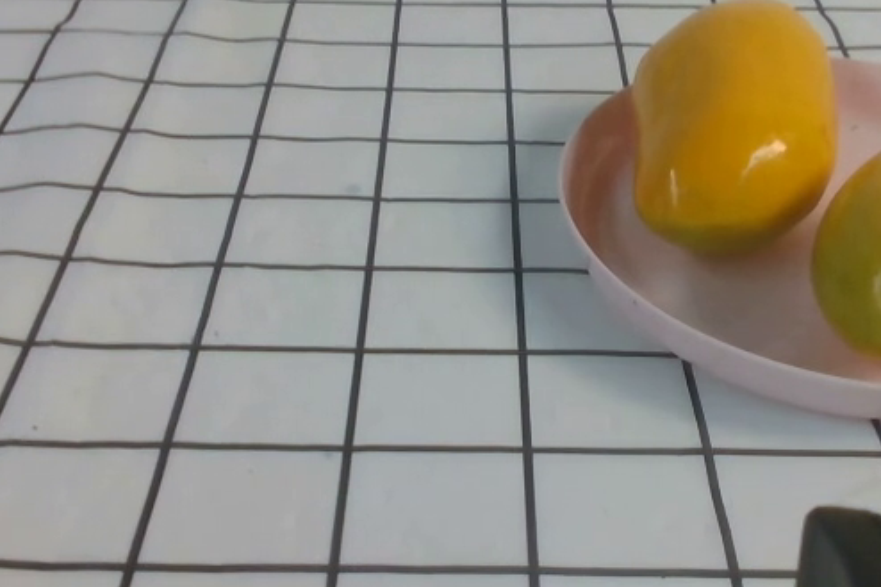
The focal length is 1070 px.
- Does a 5 inches opening suffice to grasp the plump orange-yellow fruit at (733, 91) across its width? Write 1 for yes and 0 for no.
- 1
